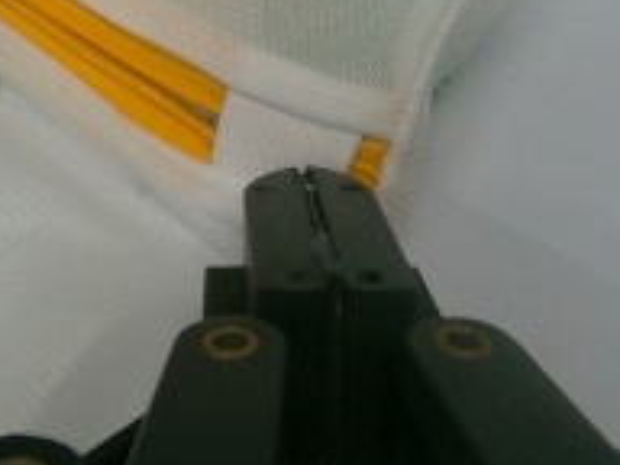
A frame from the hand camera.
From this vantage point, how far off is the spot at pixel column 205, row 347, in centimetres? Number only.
6.7

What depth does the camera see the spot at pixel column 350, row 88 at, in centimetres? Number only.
10.0

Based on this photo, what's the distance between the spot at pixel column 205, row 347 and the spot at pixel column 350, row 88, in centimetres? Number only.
4.8

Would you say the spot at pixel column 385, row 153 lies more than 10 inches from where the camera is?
No

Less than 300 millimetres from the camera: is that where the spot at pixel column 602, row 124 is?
Yes

